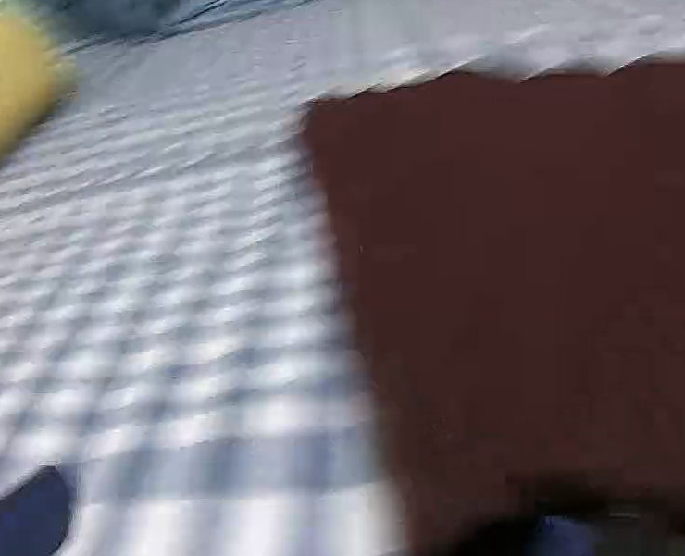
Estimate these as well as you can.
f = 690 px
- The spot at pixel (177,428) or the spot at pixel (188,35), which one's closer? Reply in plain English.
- The nearer one is the spot at pixel (177,428).
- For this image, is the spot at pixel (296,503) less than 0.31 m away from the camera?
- yep
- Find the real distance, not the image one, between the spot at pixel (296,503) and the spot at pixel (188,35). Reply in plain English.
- The distance is about 1.046 m.
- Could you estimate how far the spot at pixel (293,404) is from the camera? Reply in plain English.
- About 0.233 m.
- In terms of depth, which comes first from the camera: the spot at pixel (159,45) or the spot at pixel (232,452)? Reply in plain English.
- It looks like the spot at pixel (232,452) is nearer.
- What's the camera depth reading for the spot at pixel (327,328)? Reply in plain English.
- Depth: 0.271 m.
